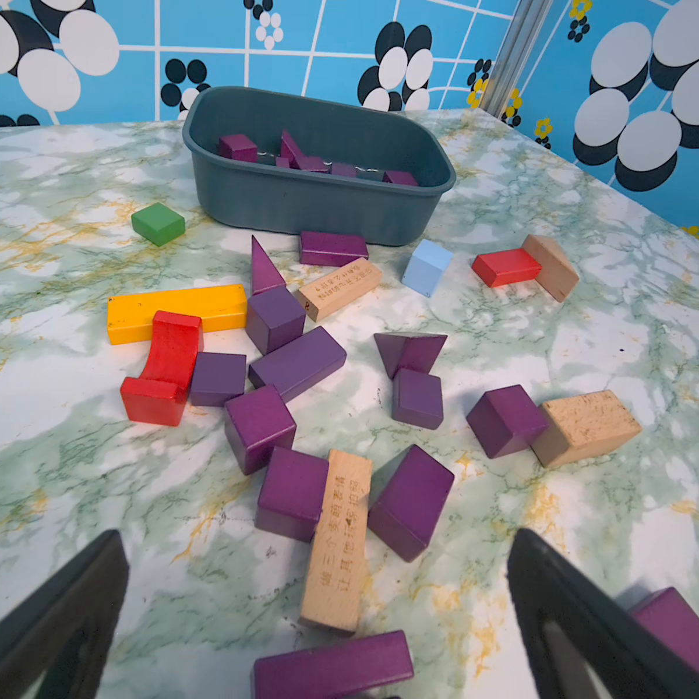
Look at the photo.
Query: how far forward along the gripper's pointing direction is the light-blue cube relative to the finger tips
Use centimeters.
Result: 26 cm or so.
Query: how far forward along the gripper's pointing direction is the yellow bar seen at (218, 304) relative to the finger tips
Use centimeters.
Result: 19 cm or so.
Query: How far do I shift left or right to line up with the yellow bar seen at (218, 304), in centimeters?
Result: Close to 6 cm to the left.
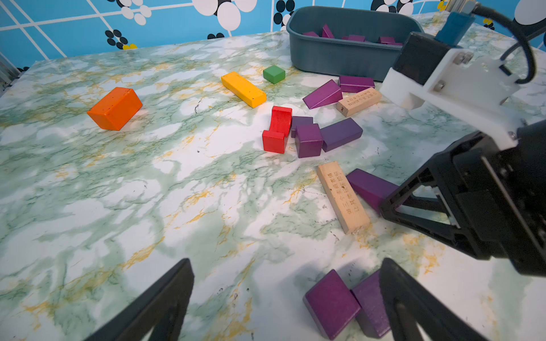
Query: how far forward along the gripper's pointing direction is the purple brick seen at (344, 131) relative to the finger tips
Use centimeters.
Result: 19 cm or so.
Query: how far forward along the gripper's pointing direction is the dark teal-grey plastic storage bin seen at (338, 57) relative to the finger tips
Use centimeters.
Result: 32 cm or so.
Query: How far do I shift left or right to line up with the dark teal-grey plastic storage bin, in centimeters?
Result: Close to 10 cm to the right.
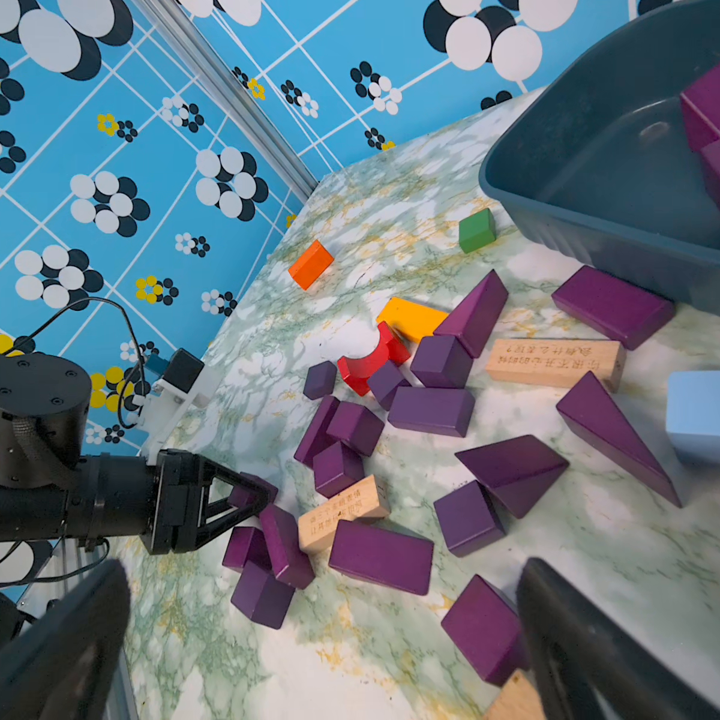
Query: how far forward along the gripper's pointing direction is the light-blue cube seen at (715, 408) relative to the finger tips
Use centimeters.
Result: 8 cm or so.
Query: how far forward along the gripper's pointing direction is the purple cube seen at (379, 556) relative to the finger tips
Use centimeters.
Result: 11 cm or so.
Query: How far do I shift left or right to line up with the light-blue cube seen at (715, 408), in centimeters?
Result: Close to 17 cm to the right.
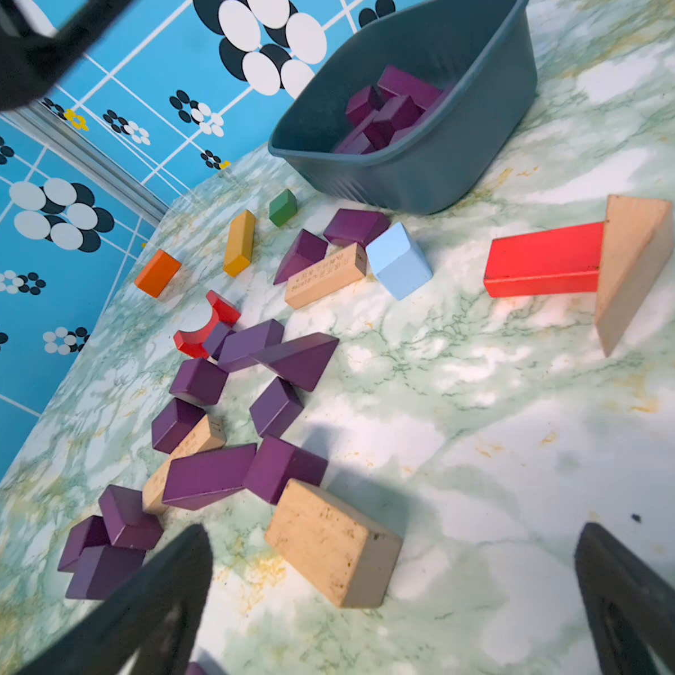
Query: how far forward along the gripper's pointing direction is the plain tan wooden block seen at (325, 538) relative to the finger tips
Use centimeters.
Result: 5 cm or so.
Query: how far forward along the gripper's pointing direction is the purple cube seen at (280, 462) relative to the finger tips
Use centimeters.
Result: 9 cm or so.
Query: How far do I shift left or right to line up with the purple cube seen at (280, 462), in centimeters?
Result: Close to 6 cm to the left.
